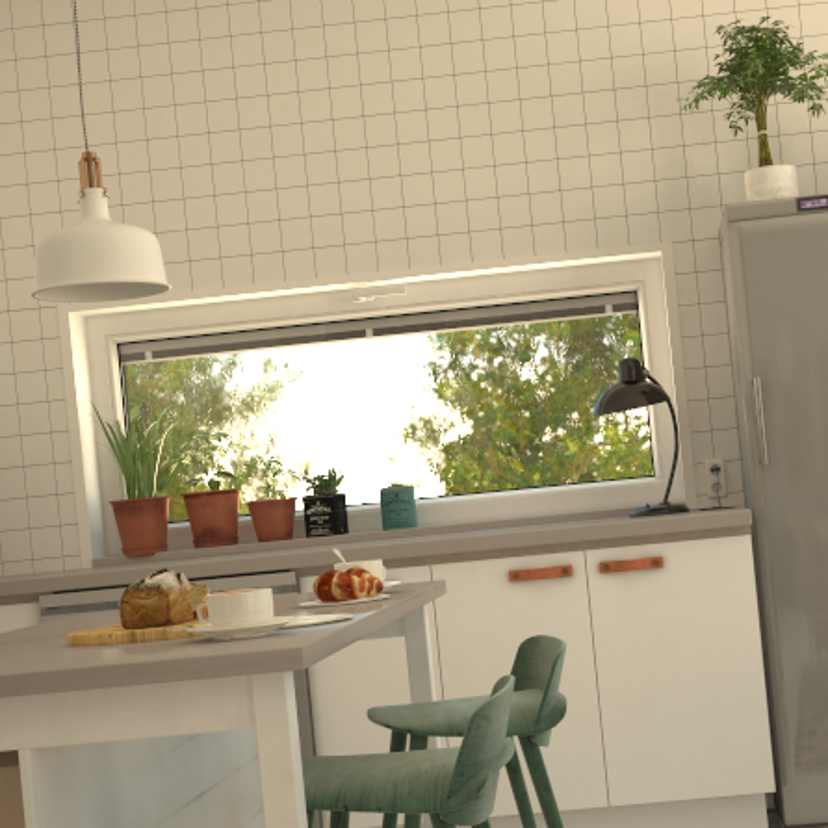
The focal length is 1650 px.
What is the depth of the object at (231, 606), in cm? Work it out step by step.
Edges: (198, 613), (273, 605)
True span ~ 11.0 cm
Span in pixels = sqrt((273 - 198)**2 + (613 - 605)**2) = 75 px
Depth = focal length * true span / span in pixels = 1650 * 11.0 / 75 = 242.0 cm
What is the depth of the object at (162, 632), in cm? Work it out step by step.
Edges: (66, 637), (281, 624)
True span ~ 34.5 cm
Span in pixels = sqrt((281 - 66)**2 + (637 - 624)**2) = 215 px
Depth = focal length * true span / span in pixels = 1650 * 34.5 / 215 = 264.8 cm
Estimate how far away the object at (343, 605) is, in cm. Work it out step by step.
Edges: (298, 602), (388, 602)
True span ~ 16.6 cm
Span in pixels = 388 - 298 = 90 px
Depth = focal length * true span / span in pixels = 1650 * 16.6 / 90 = 304.3 cm
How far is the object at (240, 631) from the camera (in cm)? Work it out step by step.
Edges: (184, 631), (292, 624)
True span ~ 15.8 cm
Span in pixels = sqrt((292 - 184)**2 + (631 - 624)**2) = 108 px
Depth = focal length * true span / span in pixels = 1650 * 15.8 / 108 = 241.4 cm
